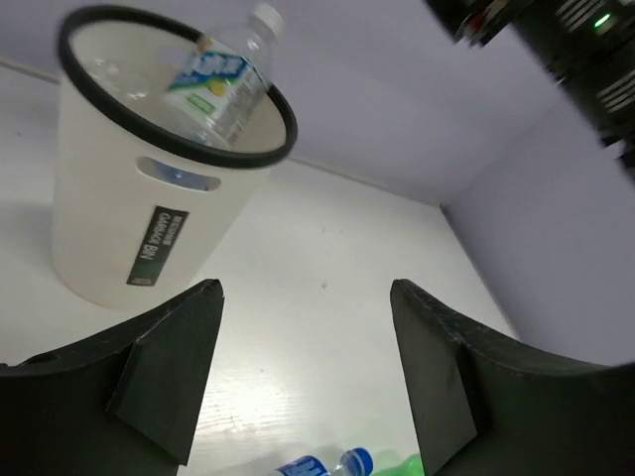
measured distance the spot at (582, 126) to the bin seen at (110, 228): 968 mm
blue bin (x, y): no blue bin in this image
